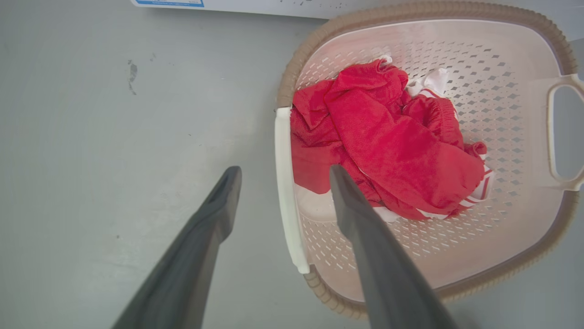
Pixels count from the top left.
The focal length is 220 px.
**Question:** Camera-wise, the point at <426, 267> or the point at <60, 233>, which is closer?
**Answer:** point at <426, 267>

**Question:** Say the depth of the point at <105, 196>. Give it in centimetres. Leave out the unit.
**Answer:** 29.9

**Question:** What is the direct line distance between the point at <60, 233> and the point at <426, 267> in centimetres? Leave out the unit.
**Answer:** 47.3

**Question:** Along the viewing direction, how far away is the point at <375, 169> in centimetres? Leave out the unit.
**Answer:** 28.9

